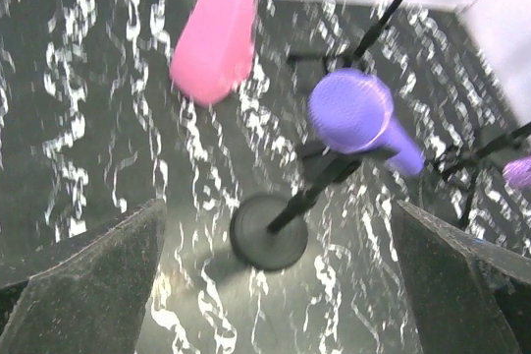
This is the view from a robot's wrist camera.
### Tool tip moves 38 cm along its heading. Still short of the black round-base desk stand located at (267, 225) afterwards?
Nope.

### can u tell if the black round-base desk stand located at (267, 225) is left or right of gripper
left

